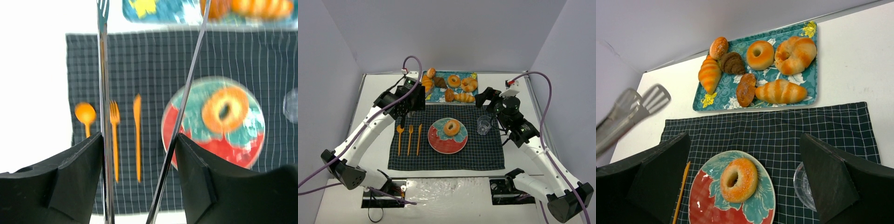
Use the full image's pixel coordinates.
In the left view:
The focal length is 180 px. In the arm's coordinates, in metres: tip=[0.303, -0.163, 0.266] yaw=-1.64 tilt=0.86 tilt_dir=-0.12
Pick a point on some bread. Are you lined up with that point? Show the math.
Bread: at (226, 108)
Where the gripper would land if lowered straight down: (138, 119)
Gap right in the picture ~ 0.175 m
Gap up in the picture ~ 0.023 m
Picture right, in the arm's axes = (cos(yaw), sin(yaw)) = (cos(-1.64), sin(-1.64)) = (-0.069, -0.998)
Picture up, in the arm's axes = (-sin(yaw), cos(yaw)) = (0.998, -0.069)
Move = gap right * picture right + gap up * picture up = 0.175 * (-0.069, -0.998) + 0.023 * (0.998, -0.069) = (0.011, -0.176) m
Goal = tip + move = (0.303, -0.163) + (0.011, -0.176) = (0.314, -0.339) m
Distance to move = sqrt(0.011**2 + (-0.176)**2) = 0.176 m
Lined up (within 0.02 m)? 0.176 >= 0.02, so no
